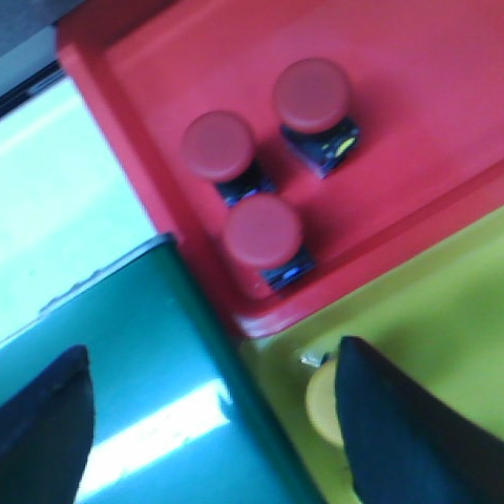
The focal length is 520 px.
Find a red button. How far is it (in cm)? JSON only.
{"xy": [312, 89], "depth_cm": 24.9}
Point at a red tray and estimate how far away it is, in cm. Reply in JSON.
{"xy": [449, 74], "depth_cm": 31.1}
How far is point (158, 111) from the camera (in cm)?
35.4
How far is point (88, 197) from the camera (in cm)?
35.5
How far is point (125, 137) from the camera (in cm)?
32.4
